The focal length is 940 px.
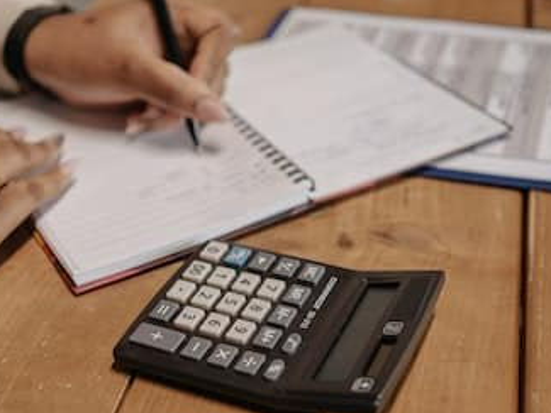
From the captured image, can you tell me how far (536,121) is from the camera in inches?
28.8

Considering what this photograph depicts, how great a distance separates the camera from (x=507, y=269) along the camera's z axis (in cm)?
59

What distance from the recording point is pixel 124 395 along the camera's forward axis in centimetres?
51

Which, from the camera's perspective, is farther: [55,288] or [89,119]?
[89,119]

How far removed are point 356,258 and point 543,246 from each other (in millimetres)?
120

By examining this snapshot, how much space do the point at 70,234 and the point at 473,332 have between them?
269mm

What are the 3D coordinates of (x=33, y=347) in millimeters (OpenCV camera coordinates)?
(-141, 82, 542)

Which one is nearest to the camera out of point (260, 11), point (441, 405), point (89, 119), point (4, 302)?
point (441, 405)

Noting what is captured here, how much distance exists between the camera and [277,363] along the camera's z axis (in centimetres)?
50

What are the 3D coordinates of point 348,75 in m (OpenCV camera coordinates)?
(0.06, -0.11, 0.79)

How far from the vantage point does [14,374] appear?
1.72ft

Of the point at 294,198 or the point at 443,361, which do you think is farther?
the point at 294,198

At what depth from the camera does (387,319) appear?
522 mm

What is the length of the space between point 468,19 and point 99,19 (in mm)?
359

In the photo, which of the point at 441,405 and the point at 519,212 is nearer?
the point at 441,405

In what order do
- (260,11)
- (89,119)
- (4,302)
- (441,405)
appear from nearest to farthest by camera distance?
(441,405) < (4,302) < (89,119) < (260,11)

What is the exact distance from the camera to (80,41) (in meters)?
0.76

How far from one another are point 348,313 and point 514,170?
0.22 meters

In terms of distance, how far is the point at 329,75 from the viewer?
0.80 metres

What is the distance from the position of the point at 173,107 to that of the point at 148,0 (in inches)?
5.2

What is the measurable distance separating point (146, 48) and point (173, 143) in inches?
3.4

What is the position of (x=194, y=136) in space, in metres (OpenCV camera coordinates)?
(-0.06, -0.05, 0.71)

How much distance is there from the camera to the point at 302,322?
0.52 metres
